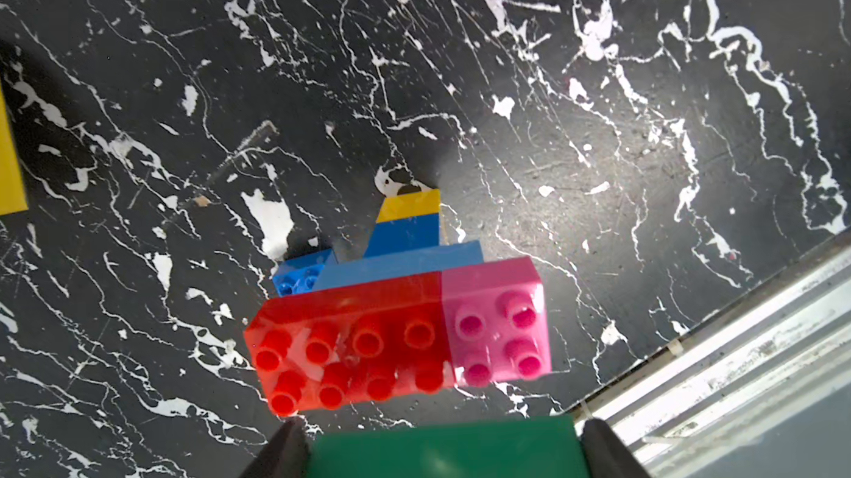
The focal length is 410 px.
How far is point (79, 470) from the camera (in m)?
0.294
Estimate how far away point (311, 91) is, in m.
0.215
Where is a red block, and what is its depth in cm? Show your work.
Pixel: (354, 344)
Opposite edges: (252, 361), (445, 330)
Apparent size = sqrt((445 - 252)^2 + (361 - 330)^2) = 195 px
Real size ≈ 6.1 cm
Distance from the camera = focal length * real size / apparent size = 410 * 6.1 / 195 = 12.8 cm
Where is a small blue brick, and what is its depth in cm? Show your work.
Pixel: (415, 232)
Opposite edges: (369, 241), (440, 228)
Apparent size = sqrt((440 - 369)^2 + (241 - 228)^2) = 72 px
Real size ≈ 3.1 cm
Distance from the camera = focal length * real size / apparent size = 410 * 3.1 / 72 = 17.7 cm
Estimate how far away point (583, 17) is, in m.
0.205
